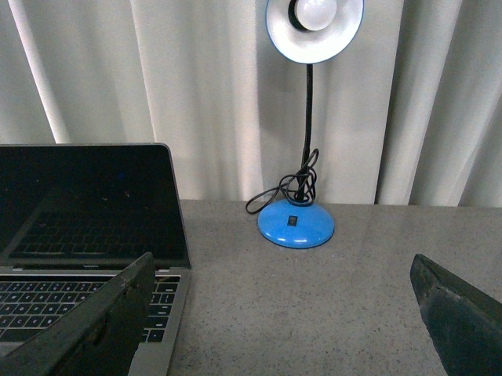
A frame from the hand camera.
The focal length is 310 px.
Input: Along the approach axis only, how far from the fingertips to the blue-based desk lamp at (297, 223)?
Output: 36.1 cm
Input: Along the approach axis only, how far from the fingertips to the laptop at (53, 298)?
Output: 21.9 cm
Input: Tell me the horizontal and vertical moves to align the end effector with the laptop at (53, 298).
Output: Left 28.2 cm; down 27.2 cm
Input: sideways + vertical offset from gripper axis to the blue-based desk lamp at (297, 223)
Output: Right 7.0 cm; down 24.6 cm
